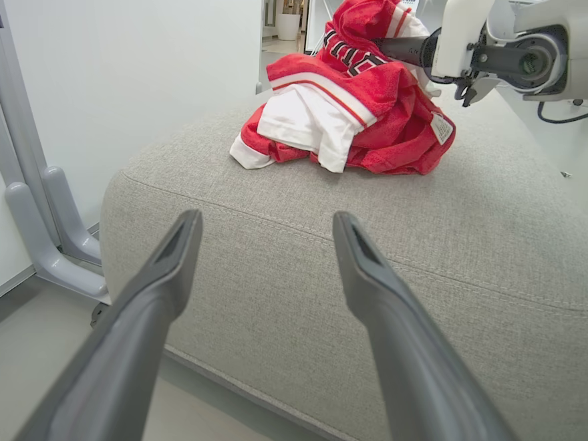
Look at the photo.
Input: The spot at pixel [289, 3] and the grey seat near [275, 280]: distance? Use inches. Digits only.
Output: 180.2
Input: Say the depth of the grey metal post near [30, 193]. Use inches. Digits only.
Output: 19.3
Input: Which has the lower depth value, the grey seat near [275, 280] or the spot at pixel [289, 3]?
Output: grey seat near [275, 280]
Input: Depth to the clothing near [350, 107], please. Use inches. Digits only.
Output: 11.6
